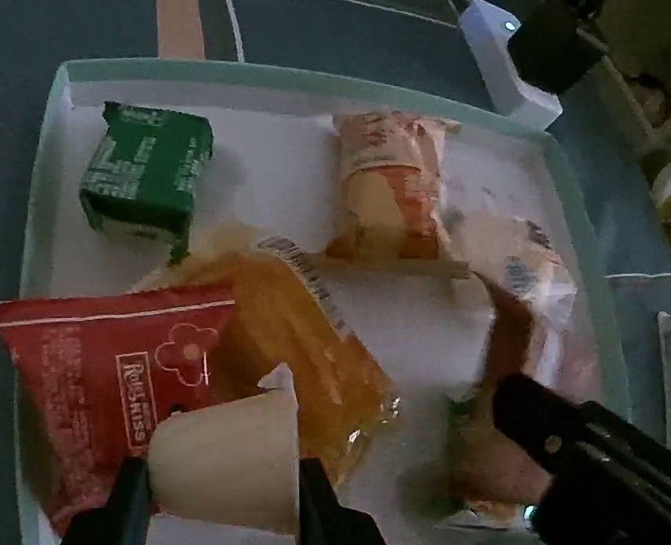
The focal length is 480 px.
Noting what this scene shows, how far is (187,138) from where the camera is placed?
0.185 m

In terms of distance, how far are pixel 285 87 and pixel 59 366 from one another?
0.575ft

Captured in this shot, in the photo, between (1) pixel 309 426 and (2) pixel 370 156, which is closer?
(1) pixel 309 426

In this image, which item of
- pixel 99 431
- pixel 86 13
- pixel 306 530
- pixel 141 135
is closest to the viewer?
pixel 306 530

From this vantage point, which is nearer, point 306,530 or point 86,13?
point 306,530

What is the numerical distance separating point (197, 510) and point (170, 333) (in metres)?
0.054

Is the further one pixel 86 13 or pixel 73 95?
pixel 86 13

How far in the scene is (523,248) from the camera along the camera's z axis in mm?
201

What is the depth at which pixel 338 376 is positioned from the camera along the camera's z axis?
0.152 metres

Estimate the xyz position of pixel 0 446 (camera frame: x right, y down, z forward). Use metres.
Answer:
(-0.125, 0.064, 0.140)

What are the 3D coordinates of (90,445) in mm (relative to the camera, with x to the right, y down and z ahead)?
(-69, 49, 117)

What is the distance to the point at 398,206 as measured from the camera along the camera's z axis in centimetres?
19.5

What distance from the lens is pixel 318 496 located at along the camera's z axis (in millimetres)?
96

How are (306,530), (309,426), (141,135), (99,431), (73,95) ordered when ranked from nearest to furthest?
1. (306,530)
2. (99,431)
3. (309,426)
4. (141,135)
5. (73,95)

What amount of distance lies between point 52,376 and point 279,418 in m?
0.069

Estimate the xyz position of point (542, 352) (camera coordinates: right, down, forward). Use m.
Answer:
(0.071, 0.024, 0.150)

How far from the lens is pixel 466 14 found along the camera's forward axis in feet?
1.178

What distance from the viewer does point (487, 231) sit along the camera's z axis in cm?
20.4

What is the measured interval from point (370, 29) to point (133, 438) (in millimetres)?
305

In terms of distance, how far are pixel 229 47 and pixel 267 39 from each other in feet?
0.089

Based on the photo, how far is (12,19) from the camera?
21.6 centimetres

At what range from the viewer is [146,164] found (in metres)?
0.165

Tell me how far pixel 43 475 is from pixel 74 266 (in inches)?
3.42
